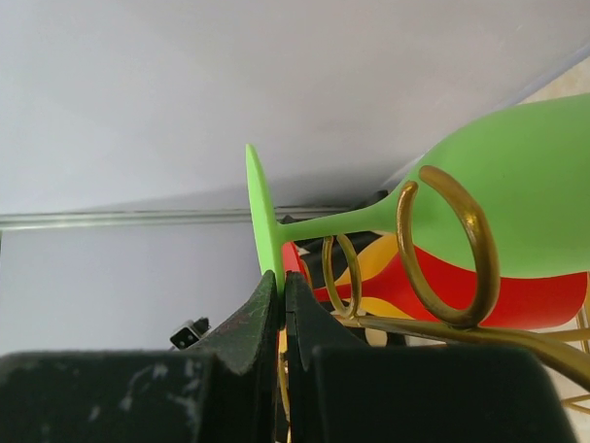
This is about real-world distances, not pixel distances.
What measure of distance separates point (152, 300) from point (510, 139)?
0.965 m

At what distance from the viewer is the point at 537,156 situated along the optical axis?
0.416ft

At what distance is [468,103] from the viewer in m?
0.526

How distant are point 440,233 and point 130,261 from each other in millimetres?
957

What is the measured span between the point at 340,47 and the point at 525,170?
1.036ft

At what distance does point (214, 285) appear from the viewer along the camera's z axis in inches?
39.21

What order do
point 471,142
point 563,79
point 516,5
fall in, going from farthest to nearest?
point 563,79 > point 516,5 > point 471,142

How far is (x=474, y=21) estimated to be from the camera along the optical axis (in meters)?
0.368

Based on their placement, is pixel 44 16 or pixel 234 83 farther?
pixel 234 83

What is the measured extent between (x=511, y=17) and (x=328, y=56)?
0.181 meters

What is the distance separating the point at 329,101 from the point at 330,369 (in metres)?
0.505

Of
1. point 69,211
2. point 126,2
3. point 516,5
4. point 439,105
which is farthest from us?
point 69,211

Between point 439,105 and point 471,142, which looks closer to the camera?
point 471,142

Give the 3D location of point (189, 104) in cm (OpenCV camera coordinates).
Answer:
(-13.6, -15.0, 48.9)

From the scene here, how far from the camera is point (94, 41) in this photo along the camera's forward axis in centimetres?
35.8

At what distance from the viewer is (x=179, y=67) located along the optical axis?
40.9 cm

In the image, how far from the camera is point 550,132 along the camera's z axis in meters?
0.128

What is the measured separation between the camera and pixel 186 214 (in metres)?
0.994

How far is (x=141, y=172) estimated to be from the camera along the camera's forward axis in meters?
0.712

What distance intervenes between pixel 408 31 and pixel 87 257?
2.960ft

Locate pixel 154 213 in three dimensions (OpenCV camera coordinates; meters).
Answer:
(-0.363, -0.021, 0.979)

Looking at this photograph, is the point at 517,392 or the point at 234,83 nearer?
the point at 517,392

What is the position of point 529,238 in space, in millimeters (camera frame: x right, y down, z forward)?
(83, 6, 133)
